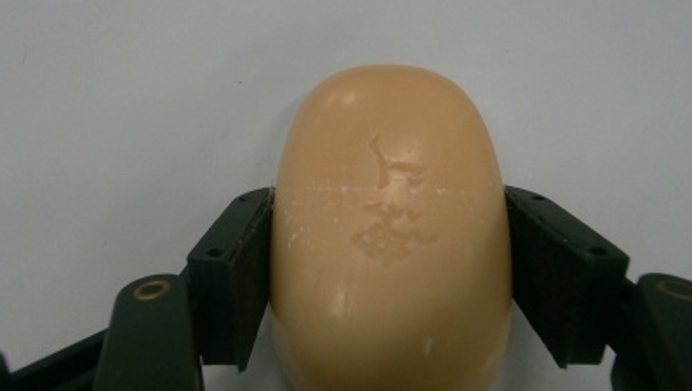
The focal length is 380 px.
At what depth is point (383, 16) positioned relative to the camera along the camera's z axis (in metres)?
0.139

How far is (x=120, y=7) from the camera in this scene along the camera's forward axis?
142 millimetres

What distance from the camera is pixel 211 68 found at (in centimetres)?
13.1

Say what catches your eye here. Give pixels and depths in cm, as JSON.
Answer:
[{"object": "peach-coloured oval soap bar", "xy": [392, 237], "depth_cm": 7.3}]

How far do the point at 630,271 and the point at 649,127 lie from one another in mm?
50

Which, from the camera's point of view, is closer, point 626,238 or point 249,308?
point 249,308

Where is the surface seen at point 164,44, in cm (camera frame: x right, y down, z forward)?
(-6.6, -5.5, 13.5)

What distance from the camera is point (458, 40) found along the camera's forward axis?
0.134 meters

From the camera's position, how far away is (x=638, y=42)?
13.3cm

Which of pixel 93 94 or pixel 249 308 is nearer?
pixel 249 308

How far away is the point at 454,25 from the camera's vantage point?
0.137 meters

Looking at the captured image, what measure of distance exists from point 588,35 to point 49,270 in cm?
19.0

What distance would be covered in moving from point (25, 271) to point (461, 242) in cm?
11.8

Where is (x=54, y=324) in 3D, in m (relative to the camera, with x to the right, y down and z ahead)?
(-0.078, 0.034, 0.100)

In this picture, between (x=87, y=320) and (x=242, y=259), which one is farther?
(x=87, y=320)

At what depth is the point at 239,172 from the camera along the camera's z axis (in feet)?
0.381

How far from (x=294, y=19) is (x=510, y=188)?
98mm

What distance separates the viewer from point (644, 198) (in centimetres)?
11.1
